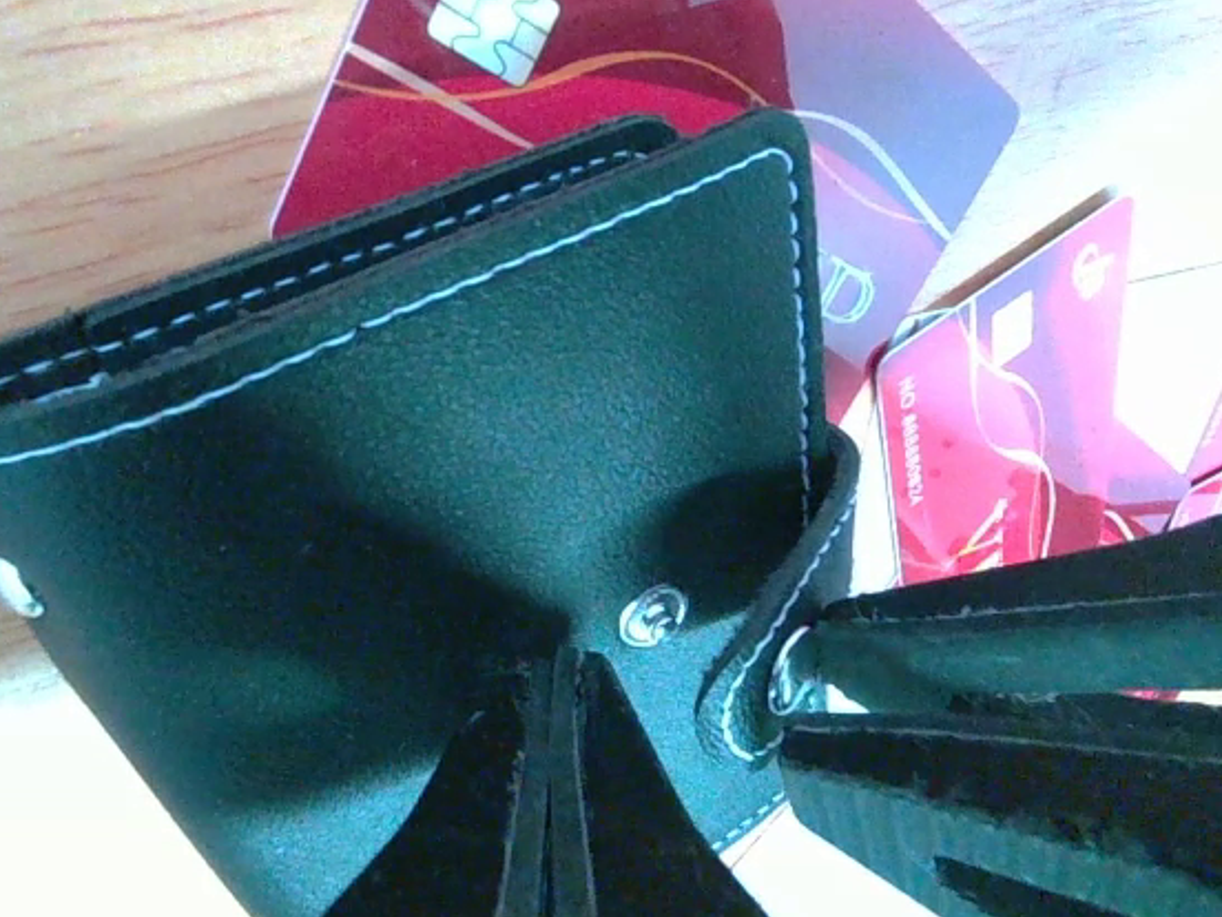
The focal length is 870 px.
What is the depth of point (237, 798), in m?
0.081
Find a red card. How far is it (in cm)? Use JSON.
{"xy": [547, 1], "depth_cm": 7.8}
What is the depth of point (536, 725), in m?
0.075
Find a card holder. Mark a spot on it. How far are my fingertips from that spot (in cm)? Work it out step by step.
Where the fingertips would meet: pixel (550, 699), depth: about 9.5 cm
Card holder: pixel (317, 481), depth: about 6.9 cm
Forward = object depth - fingertip depth = 6.9 - 9.5 = -2.6 cm
Right of the fingertips: about -1.9 cm
Down from the fingertips: about -2.7 cm
Straight-line distance = sqrt(forward^2 + right^2 + down^2) = sqrt((-2.6)^2 + (-1.9)^2 + (-2.7)^2) = 4.2 cm
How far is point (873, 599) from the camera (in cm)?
9.3
